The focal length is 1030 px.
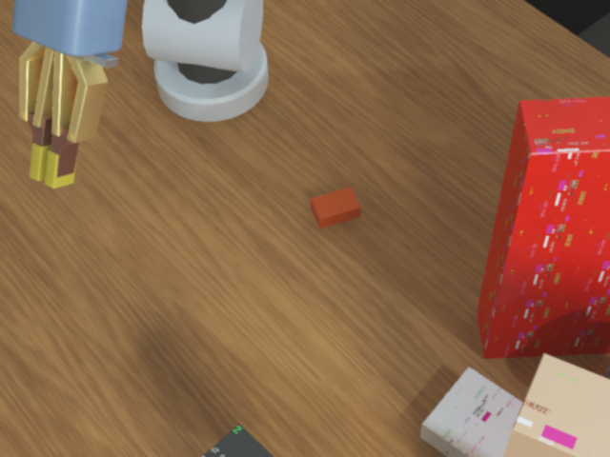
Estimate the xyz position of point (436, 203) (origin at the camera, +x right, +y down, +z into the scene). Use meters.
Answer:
(0.133, -0.026, 1.044)

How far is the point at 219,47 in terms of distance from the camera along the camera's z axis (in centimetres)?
104.0

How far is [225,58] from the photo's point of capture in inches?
41.29

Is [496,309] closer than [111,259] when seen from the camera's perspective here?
Yes

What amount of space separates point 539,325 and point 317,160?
0.312 metres

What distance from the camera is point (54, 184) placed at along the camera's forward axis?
0.748 m

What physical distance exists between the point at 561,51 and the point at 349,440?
53.6cm

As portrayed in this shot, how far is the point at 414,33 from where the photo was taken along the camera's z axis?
3.906 feet

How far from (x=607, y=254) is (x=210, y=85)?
48.5 centimetres

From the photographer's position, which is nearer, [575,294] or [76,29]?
[76,29]

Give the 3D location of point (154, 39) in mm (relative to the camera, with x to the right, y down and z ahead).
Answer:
(-154, -194, 1052)

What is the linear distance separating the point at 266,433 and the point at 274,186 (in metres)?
0.278

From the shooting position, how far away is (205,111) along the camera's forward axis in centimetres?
110.1

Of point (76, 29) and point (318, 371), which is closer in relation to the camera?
point (76, 29)

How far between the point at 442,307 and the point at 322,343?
120 mm

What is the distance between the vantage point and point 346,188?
3.397 feet

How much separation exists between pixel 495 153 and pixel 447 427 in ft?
1.102

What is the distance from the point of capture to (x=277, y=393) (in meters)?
0.922

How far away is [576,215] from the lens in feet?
2.500

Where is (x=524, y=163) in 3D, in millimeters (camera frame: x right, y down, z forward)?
(155, -46, 723)

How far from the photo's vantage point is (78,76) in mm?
708

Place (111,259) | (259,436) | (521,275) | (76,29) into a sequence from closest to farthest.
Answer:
(76,29)
(521,275)
(259,436)
(111,259)

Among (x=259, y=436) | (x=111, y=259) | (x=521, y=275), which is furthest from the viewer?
(x=111, y=259)
